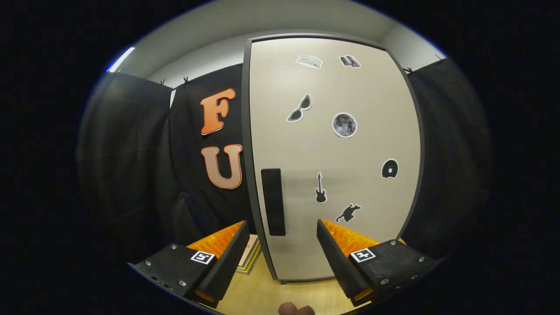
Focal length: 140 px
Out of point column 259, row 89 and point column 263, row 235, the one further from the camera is point column 263, row 235.
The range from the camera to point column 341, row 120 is 0.233m.
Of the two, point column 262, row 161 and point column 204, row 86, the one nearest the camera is point column 262, row 161.
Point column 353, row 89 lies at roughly 0.219m from the camera.
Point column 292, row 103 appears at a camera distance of 0.242m.
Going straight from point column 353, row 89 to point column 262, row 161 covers 0.243m.
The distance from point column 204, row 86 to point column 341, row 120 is 0.973m.
